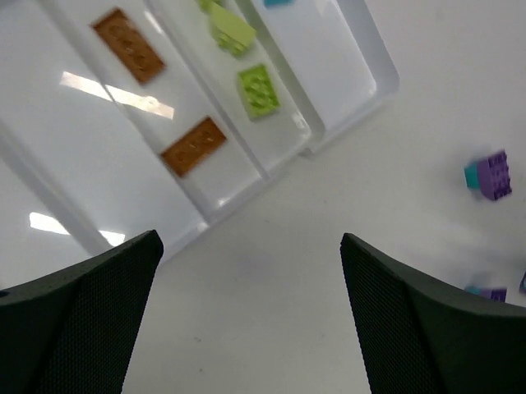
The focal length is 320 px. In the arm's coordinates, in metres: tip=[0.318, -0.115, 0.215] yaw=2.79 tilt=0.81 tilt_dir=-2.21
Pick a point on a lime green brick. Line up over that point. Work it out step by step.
Lime green brick: pixel (260, 100)
Where the gripper would land: (205, 194)
Gap right in the image ≈ 0.054 m
Gap up in the image ≈ 0.097 m
Image right, in the arm's axes = (cos(yaw), sin(yaw)) = (cos(2.79), sin(2.79)) = (-0.939, 0.344)
Image up, in the arm's axes = (-sin(yaw), cos(yaw)) = (-0.344, -0.939)
Move = gap right · image right + gap up · image up = 0.054 · (-0.939, 0.344) + 0.097 · (-0.344, -0.939) = (-0.084, -0.073) m
Goal = tip + move = (0.318, -0.115) + (-0.084, -0.073) = (0.234, -0.188) m
Distance to move = √((-0.084)² + (-0.073)²) = 0.111 m
Lined up before the move (within 0.02 m)? 0.111 ≥ 0.02, so no
